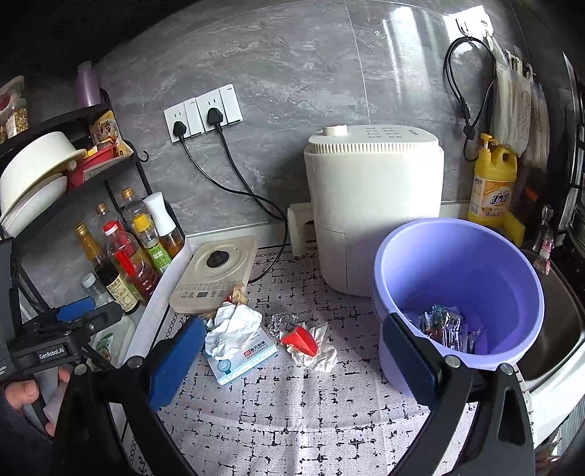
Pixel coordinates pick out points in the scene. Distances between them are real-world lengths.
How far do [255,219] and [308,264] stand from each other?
180 millimetres

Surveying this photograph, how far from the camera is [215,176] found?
48.2cm

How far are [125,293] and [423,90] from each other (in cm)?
81.5

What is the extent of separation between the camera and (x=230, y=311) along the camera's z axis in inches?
13.52

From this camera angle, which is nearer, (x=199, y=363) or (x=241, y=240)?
(x=199, y=363)

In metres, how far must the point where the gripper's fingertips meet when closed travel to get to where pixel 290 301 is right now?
0.278

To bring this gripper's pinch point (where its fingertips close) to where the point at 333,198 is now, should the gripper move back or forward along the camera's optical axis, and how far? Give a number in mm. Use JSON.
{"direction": "forward", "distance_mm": 150}

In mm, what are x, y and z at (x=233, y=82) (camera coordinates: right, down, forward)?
(-120, -343, 353)

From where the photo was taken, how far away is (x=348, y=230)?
29.6 centimetres

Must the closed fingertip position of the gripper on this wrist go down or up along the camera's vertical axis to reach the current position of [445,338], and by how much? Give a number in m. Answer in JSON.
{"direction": "down", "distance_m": 0.066}

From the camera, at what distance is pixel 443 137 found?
38.2 cm

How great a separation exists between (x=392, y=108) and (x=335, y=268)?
1.159 feet

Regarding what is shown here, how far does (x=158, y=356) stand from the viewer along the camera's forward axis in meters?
0.073

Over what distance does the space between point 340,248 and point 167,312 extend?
1.275 feet

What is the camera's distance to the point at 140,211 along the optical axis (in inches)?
17.61

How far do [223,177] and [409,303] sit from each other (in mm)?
454

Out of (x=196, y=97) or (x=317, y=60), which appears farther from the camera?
(x=196, y=97)

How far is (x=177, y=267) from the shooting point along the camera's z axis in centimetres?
51.9

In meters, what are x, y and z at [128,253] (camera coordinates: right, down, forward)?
(-0.355, 0.005, 0.392)

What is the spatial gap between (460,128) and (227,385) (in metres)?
0.702

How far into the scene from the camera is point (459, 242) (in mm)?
230

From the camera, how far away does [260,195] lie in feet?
1.670

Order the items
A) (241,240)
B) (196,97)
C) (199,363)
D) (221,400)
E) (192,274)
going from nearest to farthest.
(221,400)
(199,363)
(196,97)
(192,274)
(241,240)

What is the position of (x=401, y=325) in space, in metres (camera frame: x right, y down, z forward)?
(0.051, 0.035, 0.092)

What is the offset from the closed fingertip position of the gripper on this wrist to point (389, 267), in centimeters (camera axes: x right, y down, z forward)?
(10.2, -2.0, 9.3)

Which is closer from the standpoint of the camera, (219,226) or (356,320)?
(356,320)

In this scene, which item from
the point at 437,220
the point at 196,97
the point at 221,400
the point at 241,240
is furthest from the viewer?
the point at 241,240
